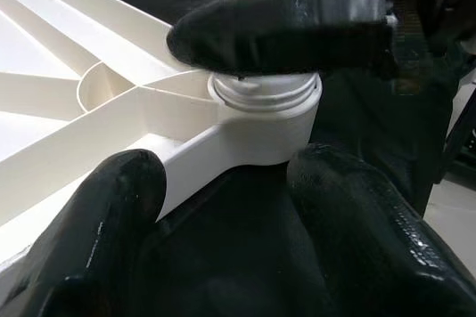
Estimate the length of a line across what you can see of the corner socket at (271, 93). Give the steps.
Physical size ≈ 4.5 cm
Opposite edges: (210, 93), (312, 93)
Size in pixels = 312 - 210 = 102 px
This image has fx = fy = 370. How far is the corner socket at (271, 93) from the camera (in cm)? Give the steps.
Depth = focal length × physical size / size in pixels = 370 × 4.5 / 102 = 16.3 cm
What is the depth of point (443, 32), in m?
0.110
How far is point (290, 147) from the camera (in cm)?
17.6
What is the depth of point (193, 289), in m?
0.149
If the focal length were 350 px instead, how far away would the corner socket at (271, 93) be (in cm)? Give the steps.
Depth = focal length × physical size / size in pixels = 350 × 4.5 / 102 = 15.4 cm
